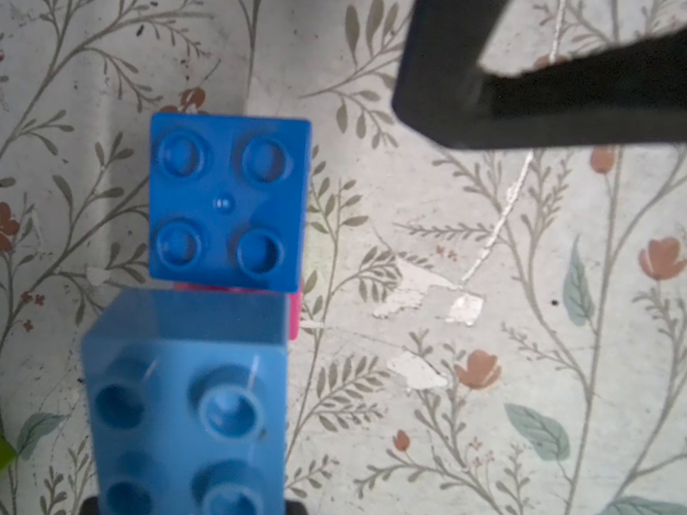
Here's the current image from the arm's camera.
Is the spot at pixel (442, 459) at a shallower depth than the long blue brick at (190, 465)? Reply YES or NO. NO
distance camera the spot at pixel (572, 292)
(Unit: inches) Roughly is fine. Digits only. 6
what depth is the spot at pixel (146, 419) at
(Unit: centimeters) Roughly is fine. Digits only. 6
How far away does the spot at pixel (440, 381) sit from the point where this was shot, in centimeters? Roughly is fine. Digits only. 16
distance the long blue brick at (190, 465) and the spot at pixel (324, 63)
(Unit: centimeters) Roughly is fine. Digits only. 11
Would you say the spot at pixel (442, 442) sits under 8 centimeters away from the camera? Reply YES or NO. NO
